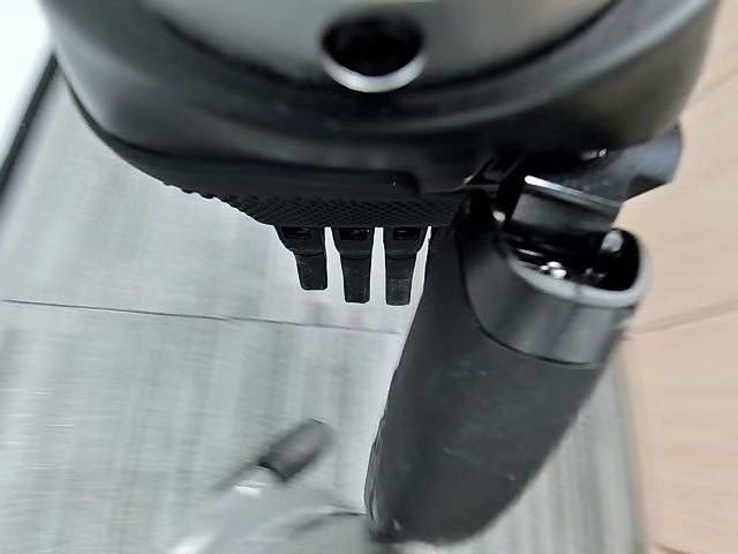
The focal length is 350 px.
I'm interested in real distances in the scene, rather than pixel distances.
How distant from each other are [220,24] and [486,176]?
0.136 feet

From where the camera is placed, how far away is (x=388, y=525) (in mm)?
100

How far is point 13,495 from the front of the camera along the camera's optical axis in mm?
447

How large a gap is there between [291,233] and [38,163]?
723 mm

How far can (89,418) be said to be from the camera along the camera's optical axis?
1.628 feet

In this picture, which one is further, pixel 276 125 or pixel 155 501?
pixel 155 501

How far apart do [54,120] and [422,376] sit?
2.717ft

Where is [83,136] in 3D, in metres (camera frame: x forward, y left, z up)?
(0.595, 0.518, 0.263)

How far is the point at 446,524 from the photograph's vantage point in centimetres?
9.5

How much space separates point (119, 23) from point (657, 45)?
0.061 metres

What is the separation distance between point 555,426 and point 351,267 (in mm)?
107

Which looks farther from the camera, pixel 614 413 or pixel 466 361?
pixel 614 413

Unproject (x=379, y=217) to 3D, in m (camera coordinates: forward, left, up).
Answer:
(0.079, 0.001, 0.017)

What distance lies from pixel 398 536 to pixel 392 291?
0.294ft

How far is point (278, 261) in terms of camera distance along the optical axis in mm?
635

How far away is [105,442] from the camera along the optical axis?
495 millimetres

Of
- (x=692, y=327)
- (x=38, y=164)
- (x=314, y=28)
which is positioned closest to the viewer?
(x=314, y=28)

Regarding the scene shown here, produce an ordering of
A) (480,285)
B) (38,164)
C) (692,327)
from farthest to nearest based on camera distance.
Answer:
(692,327), (38,164), (480,285)

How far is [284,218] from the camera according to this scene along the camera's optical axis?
0.083 meters

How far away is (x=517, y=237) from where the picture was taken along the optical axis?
63 millimetres

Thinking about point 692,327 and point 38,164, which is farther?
point 692,327

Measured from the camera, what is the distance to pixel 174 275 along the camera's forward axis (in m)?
0.578

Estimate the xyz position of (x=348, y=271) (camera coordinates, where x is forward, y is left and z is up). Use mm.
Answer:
(163, 17, 9)
